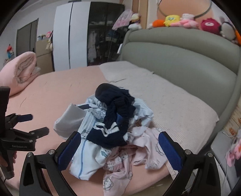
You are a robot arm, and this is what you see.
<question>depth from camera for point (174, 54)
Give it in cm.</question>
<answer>54.7</answer>
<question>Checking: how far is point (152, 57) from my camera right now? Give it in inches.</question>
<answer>29.1</answer>
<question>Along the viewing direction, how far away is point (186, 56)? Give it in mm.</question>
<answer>468</answer>
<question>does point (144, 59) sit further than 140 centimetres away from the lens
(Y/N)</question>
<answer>N</answer>
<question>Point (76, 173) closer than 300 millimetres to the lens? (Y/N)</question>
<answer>Y</answer>
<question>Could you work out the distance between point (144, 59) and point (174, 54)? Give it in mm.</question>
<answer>351</answer>
